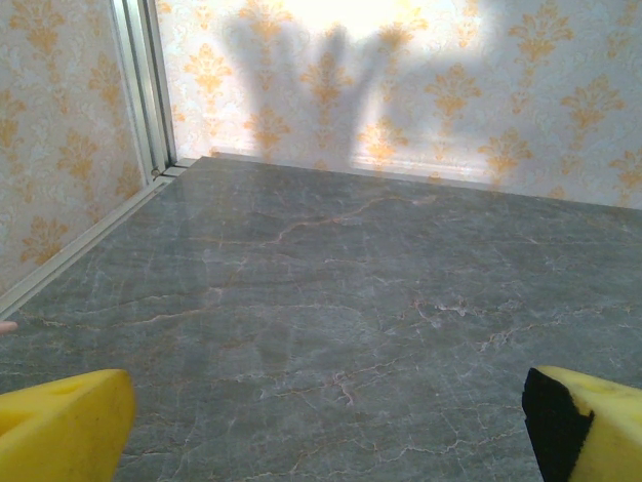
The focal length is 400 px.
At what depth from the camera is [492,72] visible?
1.393ft

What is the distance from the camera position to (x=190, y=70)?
0.482m

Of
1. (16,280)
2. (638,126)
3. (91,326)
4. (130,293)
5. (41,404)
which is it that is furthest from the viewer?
(638,126)

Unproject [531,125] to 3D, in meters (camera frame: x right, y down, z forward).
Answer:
(0.233, -0.127, 0.445)

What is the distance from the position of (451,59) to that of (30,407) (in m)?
0.459

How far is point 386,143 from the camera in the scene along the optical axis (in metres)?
0.484

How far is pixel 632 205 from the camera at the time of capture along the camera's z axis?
0.468m

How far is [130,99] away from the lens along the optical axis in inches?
18.51

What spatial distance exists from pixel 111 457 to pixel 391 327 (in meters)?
0.203

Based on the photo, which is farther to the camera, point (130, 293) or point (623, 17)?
point (623, 17)

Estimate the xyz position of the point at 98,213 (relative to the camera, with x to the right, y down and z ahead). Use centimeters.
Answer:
(-25.0, -3.1, 44.9)

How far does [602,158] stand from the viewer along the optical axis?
44.9 centimetres

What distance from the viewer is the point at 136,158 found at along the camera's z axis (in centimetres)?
50.3

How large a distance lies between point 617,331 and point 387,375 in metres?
0.171

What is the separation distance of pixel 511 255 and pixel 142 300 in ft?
0.984

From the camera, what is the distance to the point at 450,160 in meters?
0.481

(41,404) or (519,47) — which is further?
(519,47)

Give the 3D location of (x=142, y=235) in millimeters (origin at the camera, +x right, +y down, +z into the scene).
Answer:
(-156, -5, 349)

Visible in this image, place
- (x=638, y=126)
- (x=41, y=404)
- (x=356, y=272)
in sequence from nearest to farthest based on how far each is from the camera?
1. (x=41, y=404)
2. (x=356, y=272)
3. (x=638, y=126)

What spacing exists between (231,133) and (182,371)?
357 millimetres

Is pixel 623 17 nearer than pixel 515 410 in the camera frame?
No

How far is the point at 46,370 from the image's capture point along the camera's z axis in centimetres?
22.7

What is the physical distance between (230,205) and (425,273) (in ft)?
0.660
